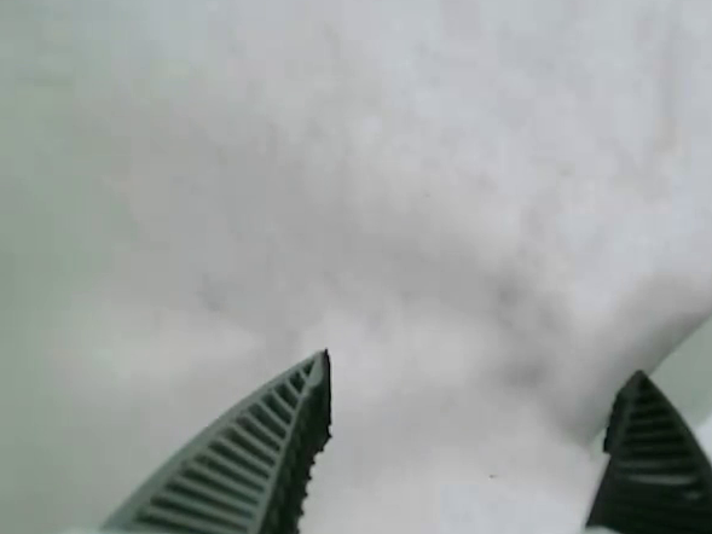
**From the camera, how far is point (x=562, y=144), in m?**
0.116

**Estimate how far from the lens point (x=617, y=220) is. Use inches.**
4.8

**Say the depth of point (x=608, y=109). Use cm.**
11.3

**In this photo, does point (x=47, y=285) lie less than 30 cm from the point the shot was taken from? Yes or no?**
Yes

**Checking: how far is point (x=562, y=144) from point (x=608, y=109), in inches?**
0.4

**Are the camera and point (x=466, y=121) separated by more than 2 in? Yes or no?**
Yes

